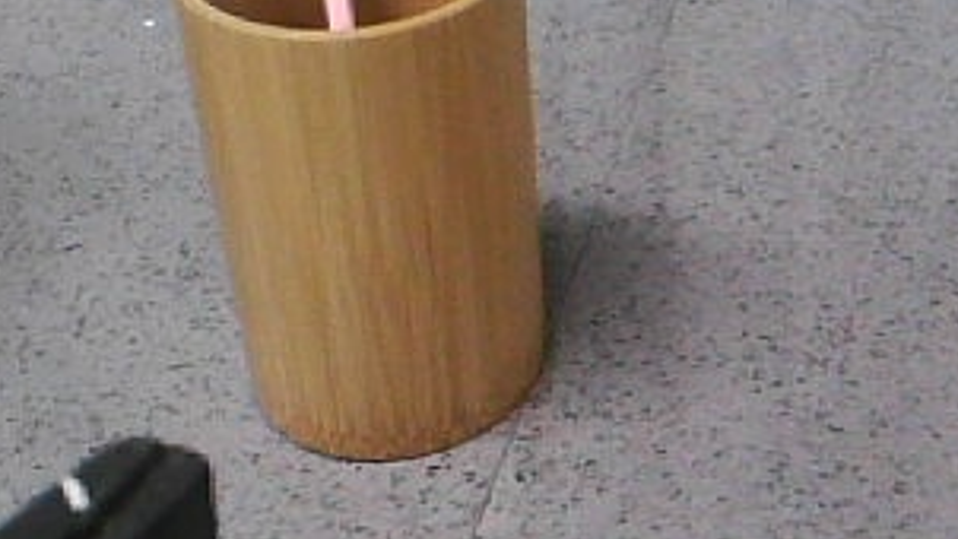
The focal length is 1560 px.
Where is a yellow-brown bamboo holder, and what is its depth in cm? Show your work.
Position in the image: (369, 150)
Edges: (217, 196), (533, 129)
Apparent span = √((533 − 217)² + (196 − 129)²) = 323 px
True span ≈ 7.7 cm
Depth = focal length × true span / apparent span = 1560 × 7.7 / 323 = 37.2 cm
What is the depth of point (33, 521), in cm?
9.8
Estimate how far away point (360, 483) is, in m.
0.400
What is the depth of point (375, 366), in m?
0.386
